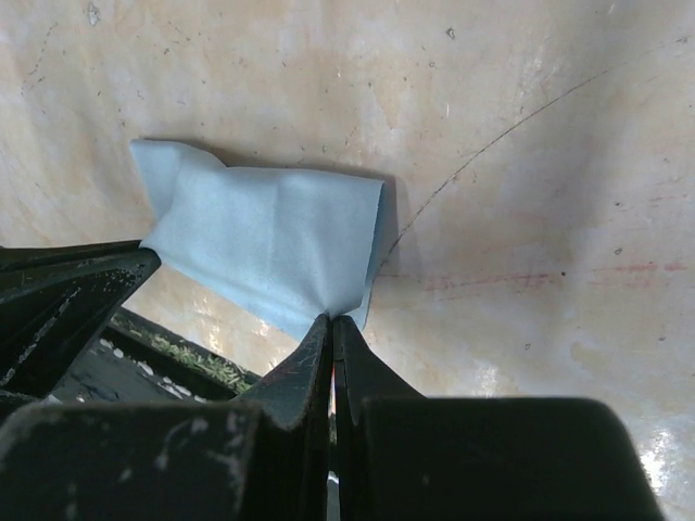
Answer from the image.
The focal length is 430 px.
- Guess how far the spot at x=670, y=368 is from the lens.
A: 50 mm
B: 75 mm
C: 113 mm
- C
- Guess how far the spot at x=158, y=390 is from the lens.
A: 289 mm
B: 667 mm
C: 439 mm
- A
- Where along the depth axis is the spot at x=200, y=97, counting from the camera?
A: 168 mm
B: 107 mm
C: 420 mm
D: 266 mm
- A
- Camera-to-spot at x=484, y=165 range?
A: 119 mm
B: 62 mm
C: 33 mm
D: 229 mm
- A
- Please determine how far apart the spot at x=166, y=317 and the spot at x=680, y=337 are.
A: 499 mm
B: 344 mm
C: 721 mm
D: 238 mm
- D
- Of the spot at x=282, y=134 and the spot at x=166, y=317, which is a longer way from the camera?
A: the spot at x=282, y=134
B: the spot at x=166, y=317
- B
